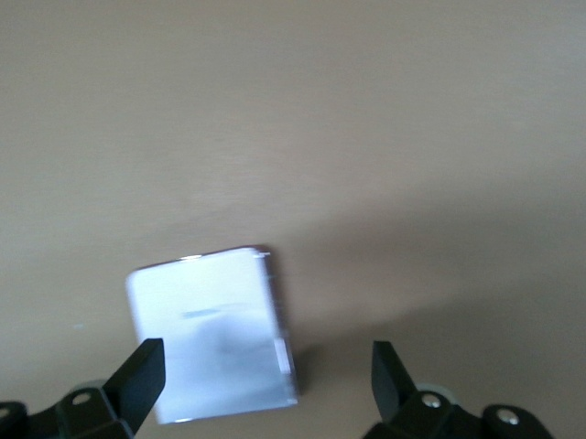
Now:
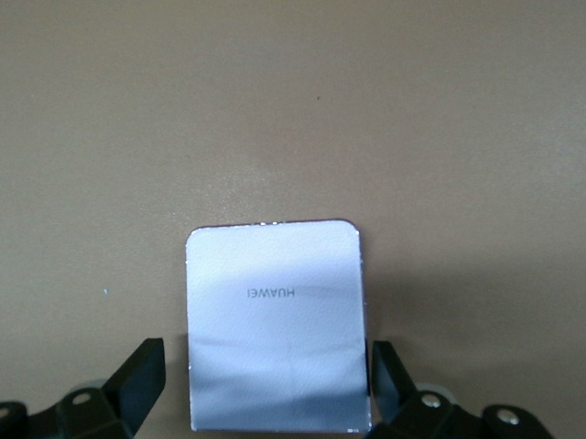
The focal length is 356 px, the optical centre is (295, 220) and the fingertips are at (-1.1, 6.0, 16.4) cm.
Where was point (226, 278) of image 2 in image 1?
[164, 307]
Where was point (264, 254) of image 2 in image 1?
[189, 284]
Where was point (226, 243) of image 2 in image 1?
[159, 279]
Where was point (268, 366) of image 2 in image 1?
[210, 369]
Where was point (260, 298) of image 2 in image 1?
[193, 318]
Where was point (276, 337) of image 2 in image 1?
[211, 346]
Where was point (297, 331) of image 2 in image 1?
[226, 340]
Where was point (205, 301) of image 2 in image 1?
[151, 327]
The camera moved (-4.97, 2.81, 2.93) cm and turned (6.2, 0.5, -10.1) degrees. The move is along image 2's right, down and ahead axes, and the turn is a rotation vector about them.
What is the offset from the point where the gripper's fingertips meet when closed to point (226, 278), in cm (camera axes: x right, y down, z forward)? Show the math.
In image 1: (164, 307)
Lens distortion: small
With the camera's turn undone = (164, 307) rotated by (-6.2, -0.5, 10.1) degrees = (139, 323)
Disparity in x = 139 - 226 = -87 px
Pixels from centre = 139 - 295 = -156 px
Depth = (focal length * move right - pixels from centre * move ahead) / disparity = (356 * (-4.97) - (-156) * 2.93) / (-87) = (-1769.32 - (-457.08)) / (-87) = -1312.24 / (-87) = 15.1 cm
Right of the camera = (x - centre x) * depth / focal length = (226 - 295) * 15.1 / 356 = -2.9 cm
Down from the camera = (y - centre y) * depth / focal length = (278 - 220) * 15.1 / 356 = 2.5 cm
Offset = (right, down, depth) - fingertips = (-2.9, 2.5, 15.1) - (-1.1, 6.0, 16.4) = (-1.8, -3.5, -1.3) cm
Between the fingers? no
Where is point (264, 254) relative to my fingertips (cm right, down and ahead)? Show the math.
In image 1: (189, 284)
Lens distortion: small
With the camera's turn undone = (189, 284) rotated by (-6.2, -0.5, 10.1) degrees = (170, 304)
Disparity in x = 170 - 264 = -94 px
Pixels from centre = 170 - 295 = -125 px
Depth = (focal length * move right - pixels from centre * move ahead) / disparity = (356 * (-4.97) - (-125) * 2.93) / (-94) = (-1769.32 - (-366.25)) / (-94) = -1403.07 / (-94) = 14.9 cm
Right of the camera = (x - centre x) * depth / focal length = (264 - 295) * 14.9 / 356 = -1.3 cm
Down from the camera = (y - centre y) * depth / focal length = (254 - 220) * 14.9 / 356 = 1.4 cm
Offset = (right, down, depth) - fingertips = (-1.3, 1.4, 14.9) - (-1.1, 6.0, 16.4) = (-0.2, -4.6, -1.5) cm
Between the fingers? no
